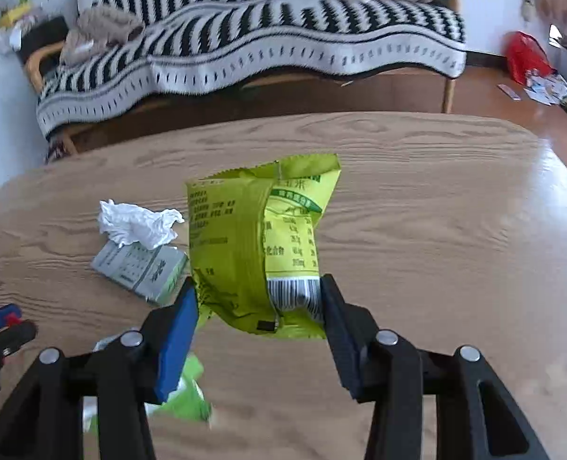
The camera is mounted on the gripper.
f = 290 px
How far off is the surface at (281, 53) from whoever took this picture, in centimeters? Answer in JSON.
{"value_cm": 72.9}
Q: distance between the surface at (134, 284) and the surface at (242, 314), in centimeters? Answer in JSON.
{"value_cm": 16.9}
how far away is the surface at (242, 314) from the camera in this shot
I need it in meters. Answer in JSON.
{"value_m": 0.121}
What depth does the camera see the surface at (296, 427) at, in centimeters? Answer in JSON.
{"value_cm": 17.2}
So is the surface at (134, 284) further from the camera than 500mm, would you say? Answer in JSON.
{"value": false}
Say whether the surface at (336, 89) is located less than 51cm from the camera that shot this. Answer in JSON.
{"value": false}
